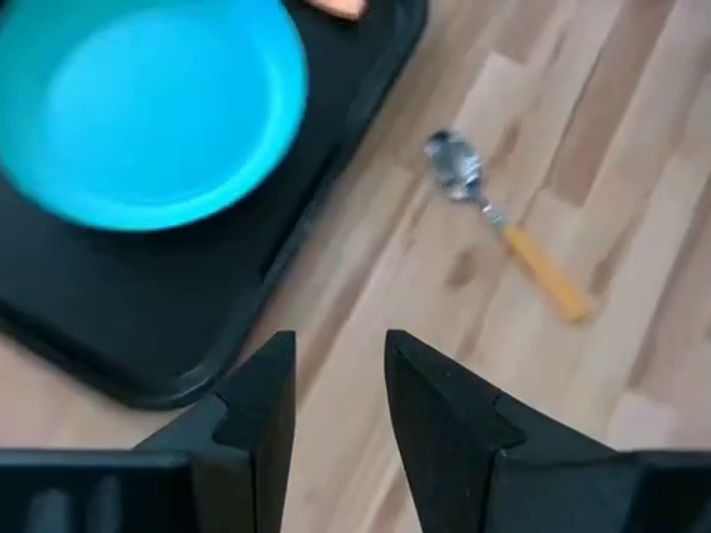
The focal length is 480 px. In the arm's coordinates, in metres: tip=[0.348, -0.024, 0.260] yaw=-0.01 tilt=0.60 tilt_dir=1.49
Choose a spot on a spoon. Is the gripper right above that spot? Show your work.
Spoon: pixel (452, 154)
Spot straight below the gripper: (301, 380)
Error right in the picture ≈ 0.130 m
Error up in the picture ≈ 0.190 m
Picture right, in the arm's axes = (cos(yaw), sin(yaw)) = (cos(-0.01), sin(-0.01)) = (1.000, -0.010)
Picture up, in the arm's axes = (-sin(yaw), cos(yaw)) = (0.010, 1.000)
Move = error right · picture right + error up · picture up = 0.130 · (1.000, -0.010) + 0.190 · (0.010, 1.000) = (0.132, 0.189) m
Target = tip + move = (0.348, -0.024) + (0.132, 0.189) = (0.480, 0.165) m
Length of the move = √(0.132² + 0.189²) = 0.231 m
Lined up (within 0.02 m)? 0.231 ≥ 0.02, so no
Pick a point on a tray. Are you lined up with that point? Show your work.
Tray: pixel (132, 305)
Spot straight below the gripper: (301, 380)
Error right in the picture ≈ -0.134 m
Error up in the picture ≈ 0.058 m
Picture right, in the arm's axes = (cos(yaw), sin(yaw)) = (cos(-0.01), sin(-0.01)) = (1.000, -0.010)
Picture up, in the arm's axes = (-sin(yaw), cos(yaw)) = (0.010, 1.000)
Move = error right · picture right + error up · picture up = -0.134 · (1.000, -0.010) + 0.058 · (0.010, 1.000) = (-0.133, 0.059) m
Target = tip + move = (0.348, -0.024) + (-0.133, 0.059) = (0.215, 0.035) m
Length of the move = √((-0.133)² + 0.059²) = 0.145 m
Lined up (within 0.02 m)? 0.145 ≥ 0.02, so no
